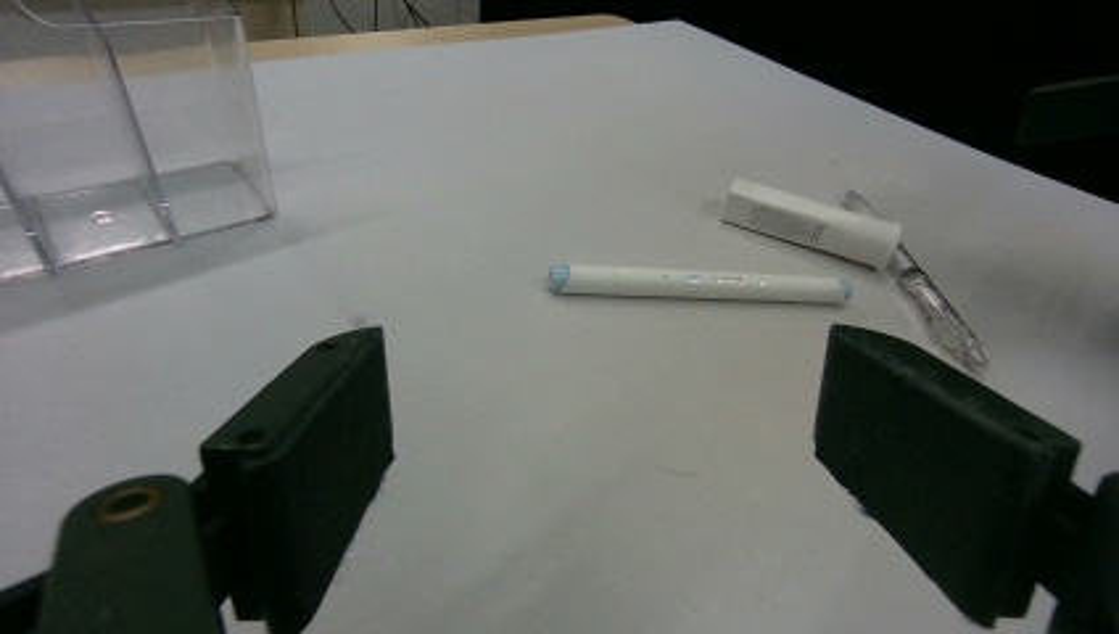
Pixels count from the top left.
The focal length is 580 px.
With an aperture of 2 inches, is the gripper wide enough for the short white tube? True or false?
true
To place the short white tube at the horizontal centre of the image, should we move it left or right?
left
